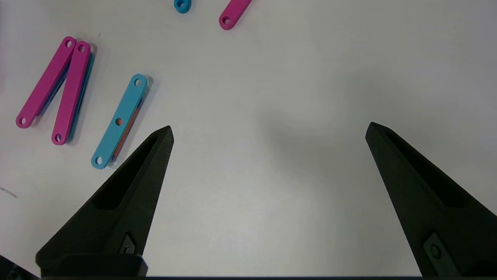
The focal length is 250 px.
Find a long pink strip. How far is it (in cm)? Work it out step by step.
Position in the image: (54, 71)
Endpoints: (20, 127), (73, 38)
Apparent span = sqrt((73 - 20)^2 + (127 - 38)^2) = 104 px
Real span ≈ 12.8 cm
Depth = focal length * real span / apparent span = 250 * 12.8 / 104 = 30.8 cm
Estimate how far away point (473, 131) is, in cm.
24.0
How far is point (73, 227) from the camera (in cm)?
7.0
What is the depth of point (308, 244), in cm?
25.2
